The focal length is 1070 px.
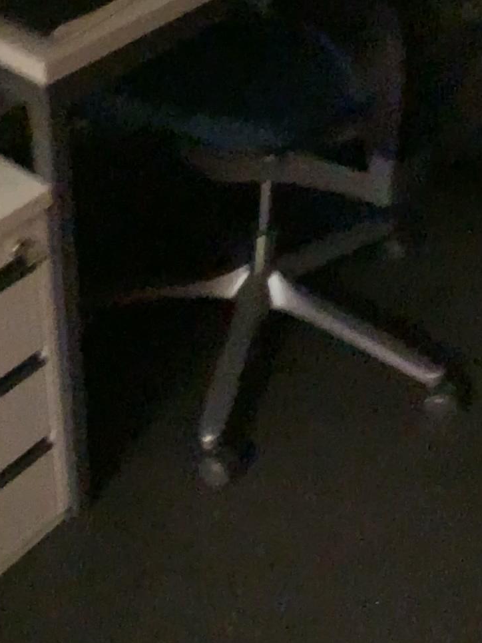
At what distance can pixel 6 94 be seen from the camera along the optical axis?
1164 millimetres

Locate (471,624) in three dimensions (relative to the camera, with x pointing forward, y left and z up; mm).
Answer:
(1498, -311, -408)

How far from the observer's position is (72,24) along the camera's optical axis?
1.09 metres

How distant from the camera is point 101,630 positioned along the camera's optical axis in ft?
4.79

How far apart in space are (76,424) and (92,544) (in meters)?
0.19

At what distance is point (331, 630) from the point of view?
1.48 meters

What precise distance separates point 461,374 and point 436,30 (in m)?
0.68

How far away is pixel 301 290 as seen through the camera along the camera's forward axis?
1896 millimetres

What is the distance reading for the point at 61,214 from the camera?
124cm

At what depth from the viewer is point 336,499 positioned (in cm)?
164

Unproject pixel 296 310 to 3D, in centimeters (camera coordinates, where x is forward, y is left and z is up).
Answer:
(187, -10, 2)

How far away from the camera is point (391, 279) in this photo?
6.50 feet

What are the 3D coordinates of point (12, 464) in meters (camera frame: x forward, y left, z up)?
(1.40, 0.30, -0.18)

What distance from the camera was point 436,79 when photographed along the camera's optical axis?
1.47m
